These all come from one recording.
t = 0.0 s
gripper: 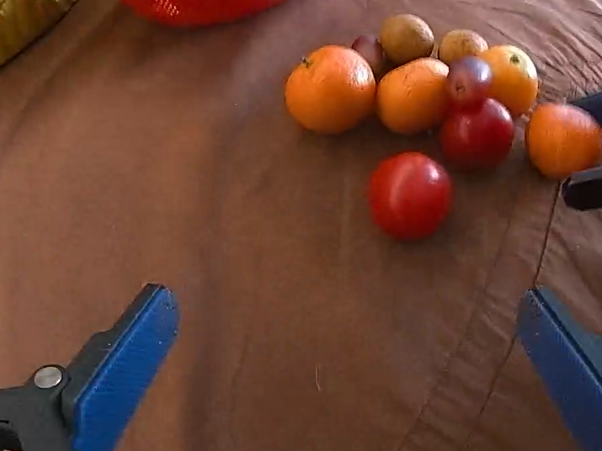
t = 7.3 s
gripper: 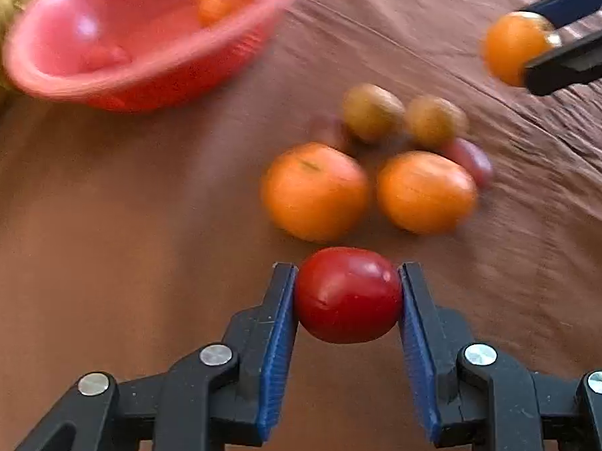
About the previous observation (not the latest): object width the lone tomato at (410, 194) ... 32mm.
